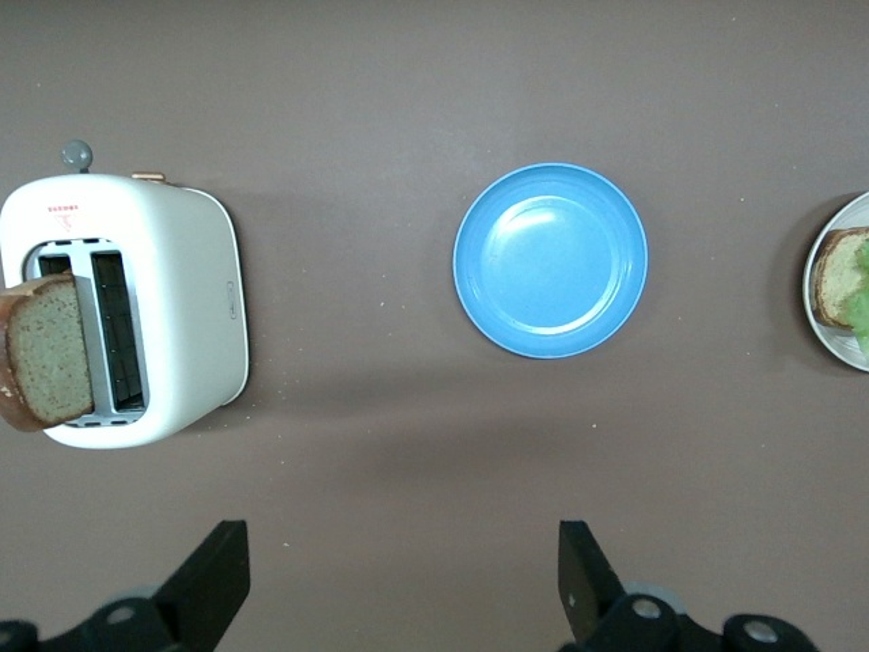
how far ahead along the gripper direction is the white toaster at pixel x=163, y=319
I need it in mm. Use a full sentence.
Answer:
The forward distance from the fingertips along the tool axis to the white toaster at pixel x=163, y=319 is 258 mm.
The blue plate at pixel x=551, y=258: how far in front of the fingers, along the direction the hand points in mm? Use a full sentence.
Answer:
The forward offset of the blue plate at pixel x=551, y=258 from the gripper's fingertips along the tool axis is 401 mm.
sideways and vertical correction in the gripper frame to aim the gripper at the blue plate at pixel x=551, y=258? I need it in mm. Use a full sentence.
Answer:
The alignment correction needed for the blue plate at pixel x=551, y=258 in gripper coordinates is 128 mm right and 104 mm up.
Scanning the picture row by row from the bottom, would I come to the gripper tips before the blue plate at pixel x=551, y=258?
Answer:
Yes.
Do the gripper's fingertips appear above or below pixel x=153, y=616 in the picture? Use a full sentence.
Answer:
The gripper's fingertips appear above pixel x=153, y=616 in the picture.
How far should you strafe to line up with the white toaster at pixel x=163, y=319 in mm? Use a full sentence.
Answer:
I need to move sideways to line up with the white toaster at pixel x=163, y=319, and the move is 210 mm left.
